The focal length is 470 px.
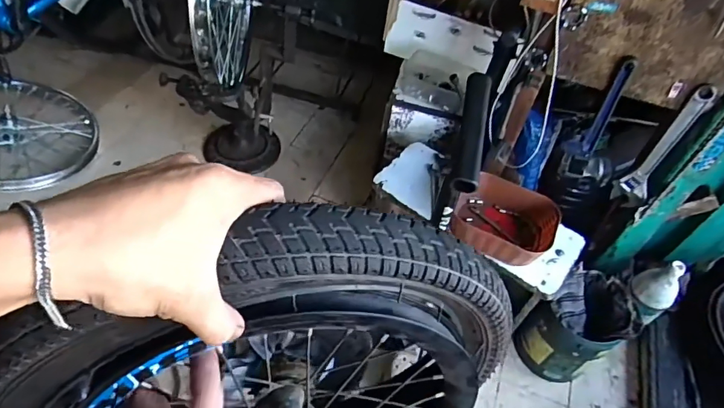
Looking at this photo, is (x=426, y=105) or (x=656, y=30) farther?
(x=426, y=105)

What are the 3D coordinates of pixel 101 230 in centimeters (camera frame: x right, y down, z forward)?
(-10.7, 1.1, 19.2)

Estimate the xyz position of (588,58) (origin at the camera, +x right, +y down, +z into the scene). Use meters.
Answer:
(0.384, -0.246, 0.792)

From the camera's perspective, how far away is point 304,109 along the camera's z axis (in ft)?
5.169

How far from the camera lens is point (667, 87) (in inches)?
30.18

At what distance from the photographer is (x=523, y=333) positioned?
103.3 cm

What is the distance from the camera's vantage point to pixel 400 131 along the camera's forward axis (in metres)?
1.219

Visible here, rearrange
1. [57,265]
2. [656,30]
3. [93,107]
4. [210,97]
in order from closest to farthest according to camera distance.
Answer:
[57,265], [656,30], [210,97], [93,107]

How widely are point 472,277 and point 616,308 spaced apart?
2.572 feet

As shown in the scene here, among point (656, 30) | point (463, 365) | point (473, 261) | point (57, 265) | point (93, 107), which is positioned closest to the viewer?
point (57, 265)

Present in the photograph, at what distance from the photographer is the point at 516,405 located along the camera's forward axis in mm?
1015

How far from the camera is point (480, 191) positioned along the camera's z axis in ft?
3.453

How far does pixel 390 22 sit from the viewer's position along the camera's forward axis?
47.29 inches

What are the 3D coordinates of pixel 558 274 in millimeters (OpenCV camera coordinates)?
(394, 141, 936)

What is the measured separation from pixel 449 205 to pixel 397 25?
0.655 m

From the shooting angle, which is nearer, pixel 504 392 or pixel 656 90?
pixel 656 90

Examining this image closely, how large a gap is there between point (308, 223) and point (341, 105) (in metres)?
1.316

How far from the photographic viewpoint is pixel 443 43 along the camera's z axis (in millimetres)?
1176

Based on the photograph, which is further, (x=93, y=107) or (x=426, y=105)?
(x=93, y=107)

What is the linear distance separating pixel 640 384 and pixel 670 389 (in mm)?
57

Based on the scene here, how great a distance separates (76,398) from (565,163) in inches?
35.95

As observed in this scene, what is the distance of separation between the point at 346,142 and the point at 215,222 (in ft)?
4.151

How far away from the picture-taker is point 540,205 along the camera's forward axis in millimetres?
962
